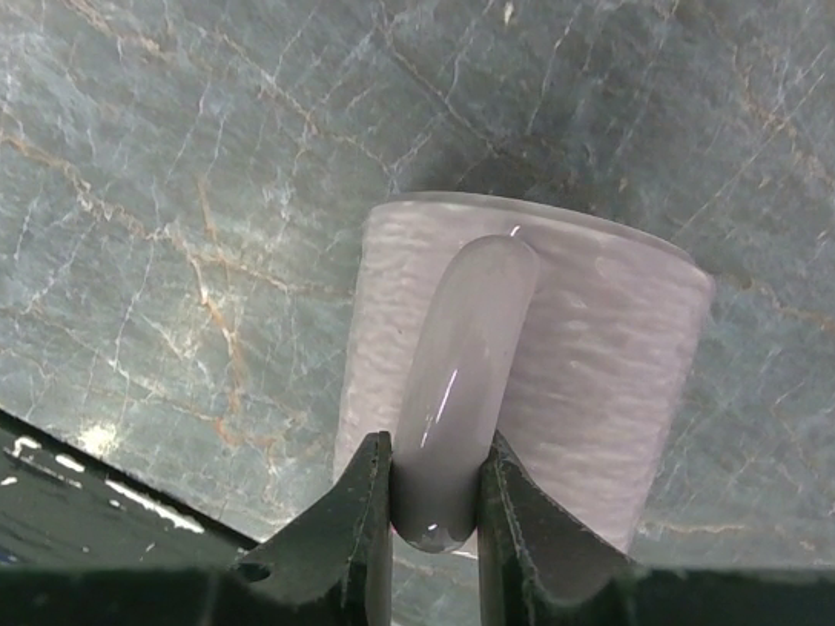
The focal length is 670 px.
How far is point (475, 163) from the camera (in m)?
0.229
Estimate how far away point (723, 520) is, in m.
0.350
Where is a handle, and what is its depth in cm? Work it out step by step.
Pixel: (462, 385)
Endpoints: (416, 547), (496, 235)
Apparent size = √((496 - 416)² + (547 - 235)²) = 322 px
Real size ≈ 6.2 cm
Depth = focal length × real size / apparent size = 670 × 6.2 / 322 = 12.9 cm
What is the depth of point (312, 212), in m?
0.228
